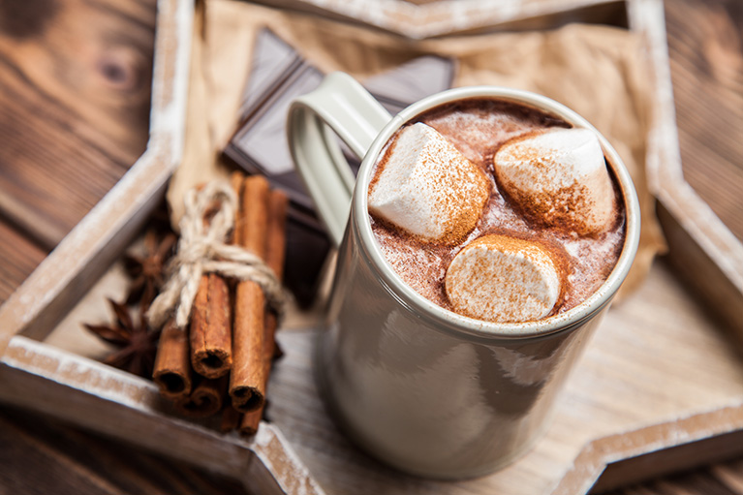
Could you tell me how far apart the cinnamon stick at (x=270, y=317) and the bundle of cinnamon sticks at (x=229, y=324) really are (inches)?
0.9

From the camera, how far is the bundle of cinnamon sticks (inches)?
13.4

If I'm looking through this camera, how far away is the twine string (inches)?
13.7

